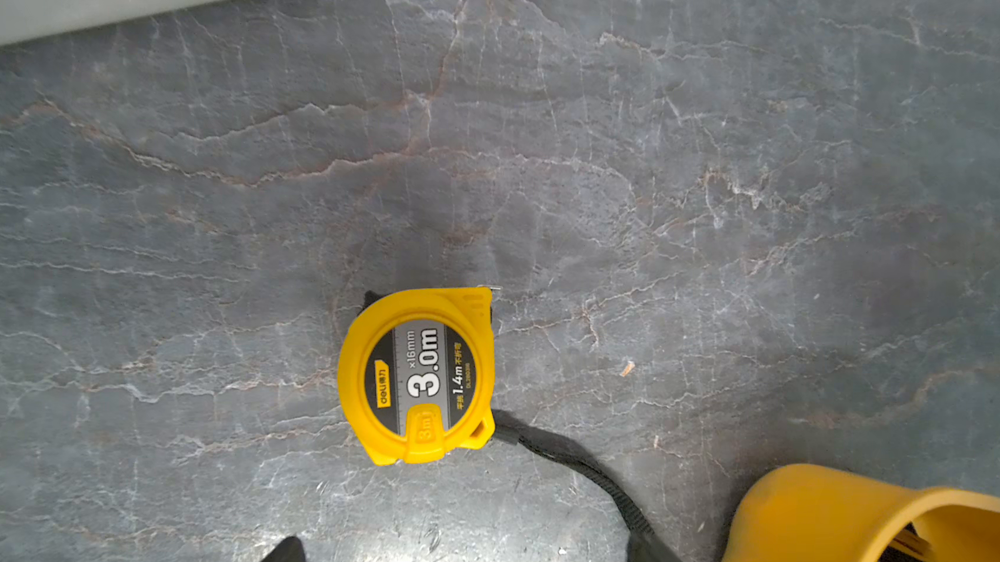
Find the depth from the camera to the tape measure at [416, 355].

The camera is separated from the tape measure at [416, 355] by 5.5 in.

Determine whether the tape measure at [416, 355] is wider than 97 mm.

no

